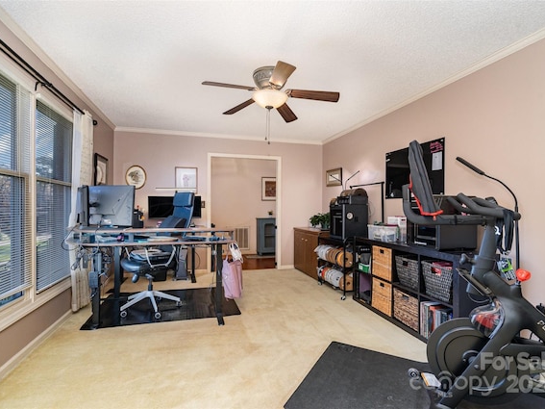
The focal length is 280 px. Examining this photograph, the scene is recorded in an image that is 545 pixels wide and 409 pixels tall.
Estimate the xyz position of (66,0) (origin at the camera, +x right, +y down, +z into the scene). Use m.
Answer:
(-1.33, -1.32, 1.83)

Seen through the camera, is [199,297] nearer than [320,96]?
No

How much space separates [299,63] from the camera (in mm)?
2600

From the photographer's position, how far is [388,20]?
198 centimetres

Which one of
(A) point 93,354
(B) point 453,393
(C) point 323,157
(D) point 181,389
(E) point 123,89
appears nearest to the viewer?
(B) point 453,393

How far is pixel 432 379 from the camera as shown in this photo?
5.91ft

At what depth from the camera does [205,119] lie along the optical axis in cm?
436

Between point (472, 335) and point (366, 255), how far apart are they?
1.82m

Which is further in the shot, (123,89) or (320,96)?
(123,89)

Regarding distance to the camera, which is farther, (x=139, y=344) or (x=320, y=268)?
(x=320, y=268)

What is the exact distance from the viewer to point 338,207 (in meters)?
3.98

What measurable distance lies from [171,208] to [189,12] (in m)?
3.45

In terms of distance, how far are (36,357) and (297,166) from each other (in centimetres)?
462

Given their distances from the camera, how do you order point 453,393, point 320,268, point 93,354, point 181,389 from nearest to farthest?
point 453,393, point 181,389, point 93,354, point 320,268

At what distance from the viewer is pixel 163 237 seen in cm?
325

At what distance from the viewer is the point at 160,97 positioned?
3.49 m

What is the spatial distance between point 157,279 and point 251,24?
4018 millimetres

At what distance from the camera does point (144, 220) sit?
4.90 m

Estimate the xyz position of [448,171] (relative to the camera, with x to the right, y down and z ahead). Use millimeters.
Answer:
(1825, -340, 2949)

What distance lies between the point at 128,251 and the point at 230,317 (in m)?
1.52

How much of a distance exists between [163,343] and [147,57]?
8.36 feet

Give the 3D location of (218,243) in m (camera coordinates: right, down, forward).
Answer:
(-0.59, 0.43, 3.12)

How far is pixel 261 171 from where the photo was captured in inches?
290
